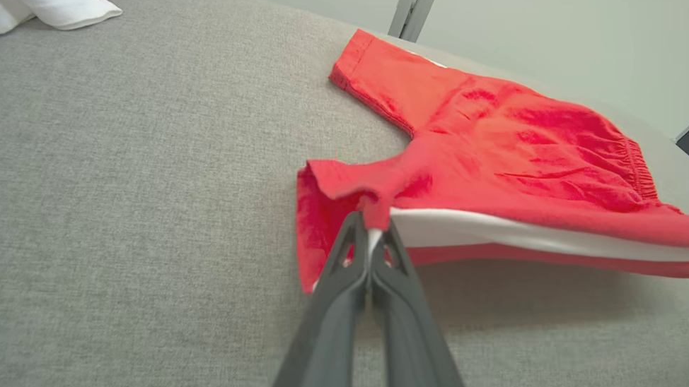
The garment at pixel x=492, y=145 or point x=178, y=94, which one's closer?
Point x=178, y=94.
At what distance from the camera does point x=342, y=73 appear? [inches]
12.1 inches.
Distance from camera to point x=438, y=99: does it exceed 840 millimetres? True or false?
False.
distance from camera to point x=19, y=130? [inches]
7.6 inches.
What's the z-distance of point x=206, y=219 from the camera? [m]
0.191 metres.
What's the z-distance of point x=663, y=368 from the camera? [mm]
235 millimetres.
